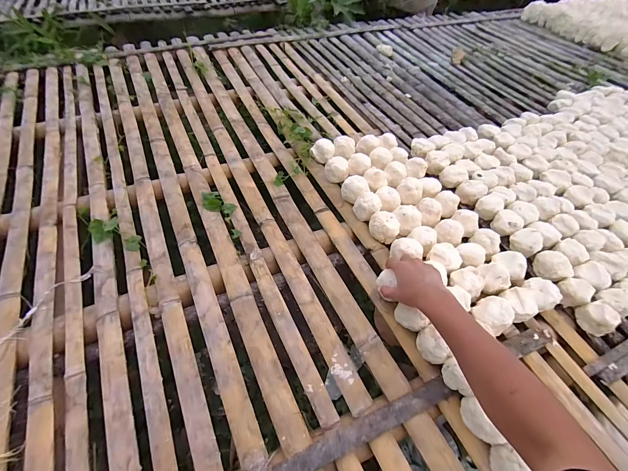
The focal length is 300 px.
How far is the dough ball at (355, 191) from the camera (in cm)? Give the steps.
Endpoints: (342, 196), (365, 179)
True size ≈ 8.2 cm
Size in the image = √((365 − 342)² + (196 − 179)²) = 29 px
Distance = focal length × true size / size in the image = 300 × 8.2 / 29 = 84.8 cm
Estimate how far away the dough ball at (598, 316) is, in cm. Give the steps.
Endpoints: (579, 325), (617, 312)
True size ≈ 8.9 cm
Size in the image = √((617 − 579)² + (325 − 312)²) = 40 px
Distance = focal length × true size / size in the image = 300 × 8.9 / 40 = 66.8 cm
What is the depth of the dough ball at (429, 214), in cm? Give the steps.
Endpoints: (429, 197), (429, 226)
True size ≈ 7.8 cm
Size in the image = 226 − 197 = 29 px
Distance = focal length × true size / size in the image = 300 × 7.8 / 29 = 80.7 cm
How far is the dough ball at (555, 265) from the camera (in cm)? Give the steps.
Endpoints: (532, 265), (572, 266)
True size ≈ 9.7 cm
Size in the image = √((572 − 532)² + (266 − 265)²) = 40 px
Distance = focal length × true size / size in the image = 300 × 9.7 / 40 = 72.8 cm
